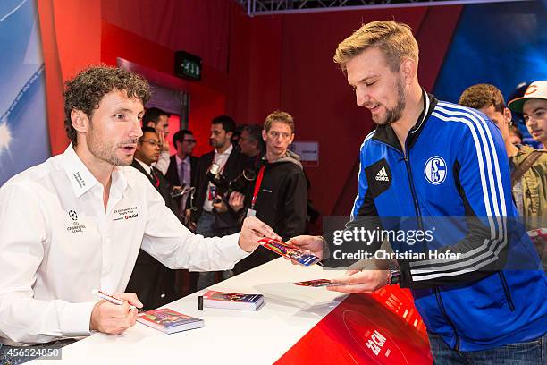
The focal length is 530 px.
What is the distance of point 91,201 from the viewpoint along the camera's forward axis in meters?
2.05

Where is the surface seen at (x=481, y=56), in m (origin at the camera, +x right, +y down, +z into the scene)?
(3.00, -1.81, 7.62)

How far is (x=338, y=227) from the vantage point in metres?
2.22

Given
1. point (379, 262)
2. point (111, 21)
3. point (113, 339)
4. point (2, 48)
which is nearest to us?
point (113, 339)

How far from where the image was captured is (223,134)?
596cm

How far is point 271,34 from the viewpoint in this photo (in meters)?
8.53

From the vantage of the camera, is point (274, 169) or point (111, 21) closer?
point (274, 169)

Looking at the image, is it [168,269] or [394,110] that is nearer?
[394,110]

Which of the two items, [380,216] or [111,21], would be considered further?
[111,21]

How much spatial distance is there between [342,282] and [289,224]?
224 cm

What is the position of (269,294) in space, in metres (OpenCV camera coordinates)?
(-0.02, 0.46, 2.19)

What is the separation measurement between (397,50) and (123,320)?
1267 millimetres

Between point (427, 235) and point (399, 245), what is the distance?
19 centimetres

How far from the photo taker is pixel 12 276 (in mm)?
1681

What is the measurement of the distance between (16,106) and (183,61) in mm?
2820

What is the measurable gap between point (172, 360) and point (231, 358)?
160mm

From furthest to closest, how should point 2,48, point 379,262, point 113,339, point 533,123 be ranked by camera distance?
point 2,48 → point 533,123 → point 379,262 → point 113,339

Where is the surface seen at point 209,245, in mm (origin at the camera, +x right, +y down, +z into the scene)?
(-290, 286, 2396)

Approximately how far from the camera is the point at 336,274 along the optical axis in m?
2.51

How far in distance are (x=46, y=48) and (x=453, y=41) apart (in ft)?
18.9

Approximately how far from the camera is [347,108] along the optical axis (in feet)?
26.9

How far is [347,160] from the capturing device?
819cm

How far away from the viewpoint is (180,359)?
1432 mm
